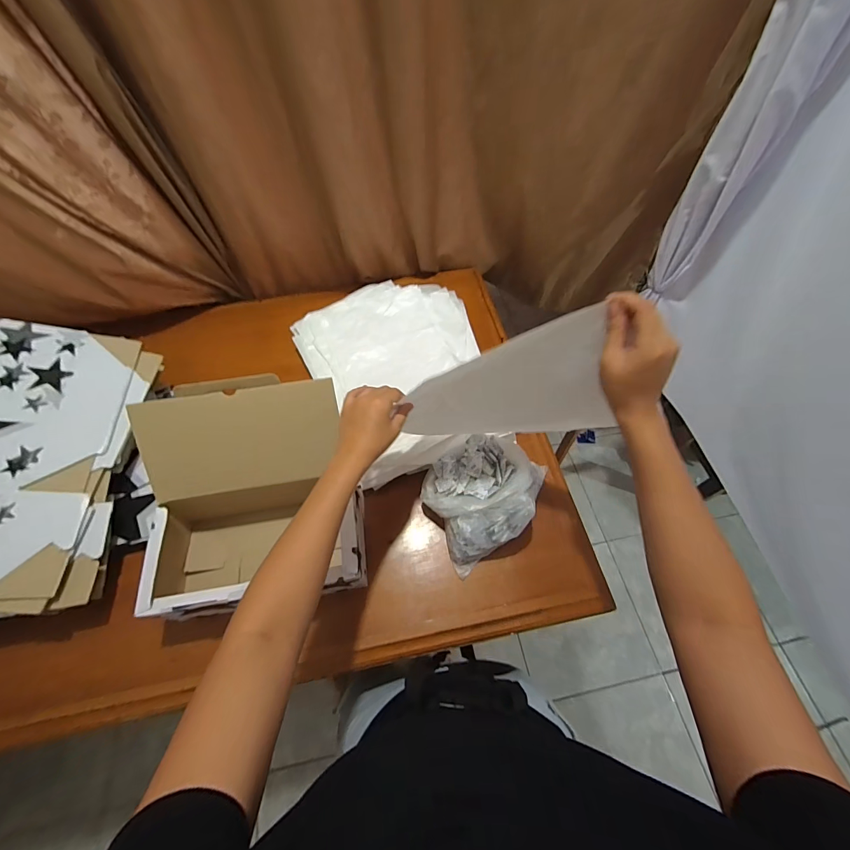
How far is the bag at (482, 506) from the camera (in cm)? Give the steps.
Edges: (447, 545), (545, 470)
Real span ≈ 20.1 cm
Apparent span = √((545 − 447)² + (545 − 470)²) = 123 px
Focal length ≈ 380 px
Depth = focal length × real span / apparent span = 380 × 20.1 / 123 = 62.1 cm
